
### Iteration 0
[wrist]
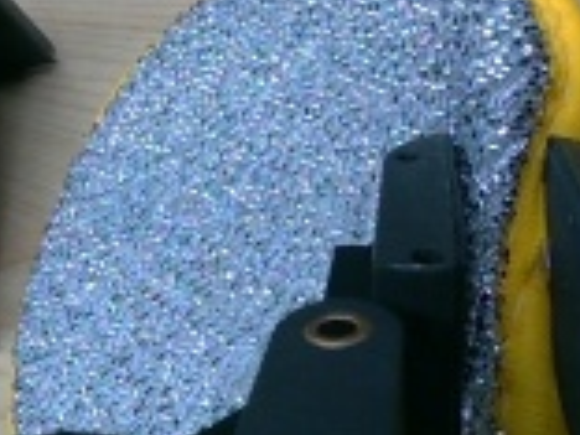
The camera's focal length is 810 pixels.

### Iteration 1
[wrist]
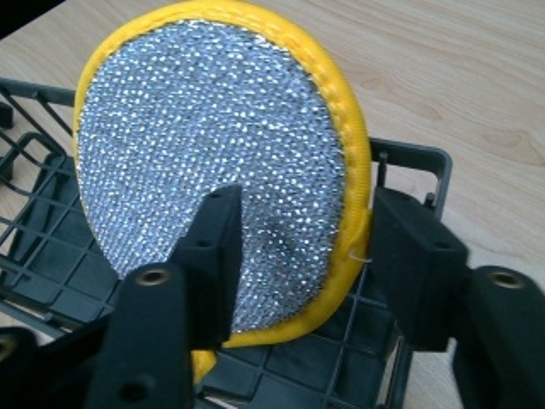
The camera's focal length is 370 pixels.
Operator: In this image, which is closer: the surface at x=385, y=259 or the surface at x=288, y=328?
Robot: The surface at x=385, y=259, I think.
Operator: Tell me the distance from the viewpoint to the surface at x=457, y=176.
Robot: The depth is 22 centimetres.
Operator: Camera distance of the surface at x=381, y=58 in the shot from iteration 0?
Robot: I'd estimate 13 centimetres.
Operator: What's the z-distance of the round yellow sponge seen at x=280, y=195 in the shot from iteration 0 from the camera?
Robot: Around 13 centimetres.
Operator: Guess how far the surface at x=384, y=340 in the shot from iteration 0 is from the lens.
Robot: About 7 centimetres from the camera.
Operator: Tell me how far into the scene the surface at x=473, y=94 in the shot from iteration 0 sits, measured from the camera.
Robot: Close to 11 centimetres.
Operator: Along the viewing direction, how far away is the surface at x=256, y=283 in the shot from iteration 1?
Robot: Approximately 12 centimetres.
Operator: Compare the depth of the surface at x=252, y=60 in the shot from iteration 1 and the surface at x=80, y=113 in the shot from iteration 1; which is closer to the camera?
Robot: The surface at x=252, y=60 in the shot from iteration 1 is closest.
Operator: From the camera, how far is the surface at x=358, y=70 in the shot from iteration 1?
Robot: It's roughly 28 centimetres from the lens.
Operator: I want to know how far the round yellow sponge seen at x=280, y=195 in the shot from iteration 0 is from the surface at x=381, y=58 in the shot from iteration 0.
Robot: Looks like 3 centimetres.
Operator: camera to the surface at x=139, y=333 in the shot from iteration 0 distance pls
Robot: About 14 centimetres from the camera.
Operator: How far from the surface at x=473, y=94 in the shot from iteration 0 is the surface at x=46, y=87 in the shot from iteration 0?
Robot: Roughly 17 centimetres.
